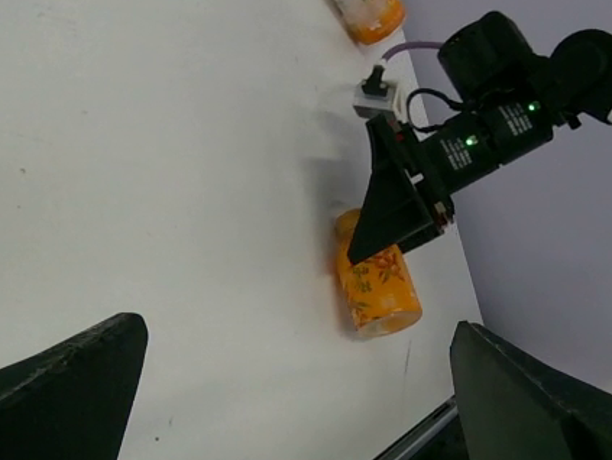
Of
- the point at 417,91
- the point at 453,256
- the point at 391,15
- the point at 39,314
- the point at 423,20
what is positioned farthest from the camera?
the point at 423,20

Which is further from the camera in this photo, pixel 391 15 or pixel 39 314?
pixel 391 15

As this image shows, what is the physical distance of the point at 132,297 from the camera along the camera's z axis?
368 mm

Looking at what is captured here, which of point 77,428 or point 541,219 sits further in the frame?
point 541,219

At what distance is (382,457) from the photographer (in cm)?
53.1

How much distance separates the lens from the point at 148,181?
0.405 metres

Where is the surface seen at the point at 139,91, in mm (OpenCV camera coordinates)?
(-120, -100, 421)

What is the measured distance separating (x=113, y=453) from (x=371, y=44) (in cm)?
64.7

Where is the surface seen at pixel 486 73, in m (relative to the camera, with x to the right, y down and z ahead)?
(0.153, -0.132, 0.485)

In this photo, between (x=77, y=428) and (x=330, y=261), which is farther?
(x=330, y=261)

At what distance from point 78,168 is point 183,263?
9.5 centimetres

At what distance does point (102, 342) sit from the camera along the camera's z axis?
4.85 inches

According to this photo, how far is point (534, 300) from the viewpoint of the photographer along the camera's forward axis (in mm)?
796

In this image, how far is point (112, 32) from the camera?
0.416 meters

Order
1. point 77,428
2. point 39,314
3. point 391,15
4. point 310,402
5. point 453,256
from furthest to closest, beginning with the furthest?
point 453,256 > point 391,15 > point 310,402 > point 39,314 > point 77,428

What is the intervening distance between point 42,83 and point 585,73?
1.298 ft

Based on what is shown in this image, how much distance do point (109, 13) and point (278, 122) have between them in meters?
0.178

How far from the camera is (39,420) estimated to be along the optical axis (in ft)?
0.312

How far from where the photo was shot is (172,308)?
390mm

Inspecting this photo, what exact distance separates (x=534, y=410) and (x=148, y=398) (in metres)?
0.310

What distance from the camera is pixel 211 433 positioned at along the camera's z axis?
1.266 feet

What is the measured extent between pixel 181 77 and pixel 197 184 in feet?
0.290

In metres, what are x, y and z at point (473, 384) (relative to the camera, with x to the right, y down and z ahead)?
(0.037, 0.034, 0.124)
